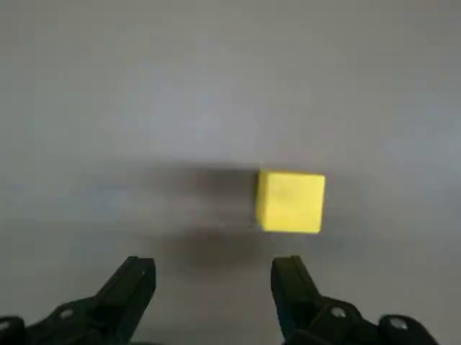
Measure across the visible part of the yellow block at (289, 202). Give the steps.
Physical size ≈ 5.0 cm
Endpoints: (287, 232), (292, 172)
Apparent size = √((292 - 287)² + (232 - 172)²) = 60 px
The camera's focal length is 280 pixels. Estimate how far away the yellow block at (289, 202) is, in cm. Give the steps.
Depth = focal length · physical size / apparent size = 280 · 5.0 / 60 = 23.3 cm
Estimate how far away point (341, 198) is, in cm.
28.2
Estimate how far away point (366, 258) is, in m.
0.291
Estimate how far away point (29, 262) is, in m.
0.265
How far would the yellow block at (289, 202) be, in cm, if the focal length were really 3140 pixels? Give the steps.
Depth = focal length · physical size / apparent size = 3140 · 5.0 / 60 = 261.7 cm
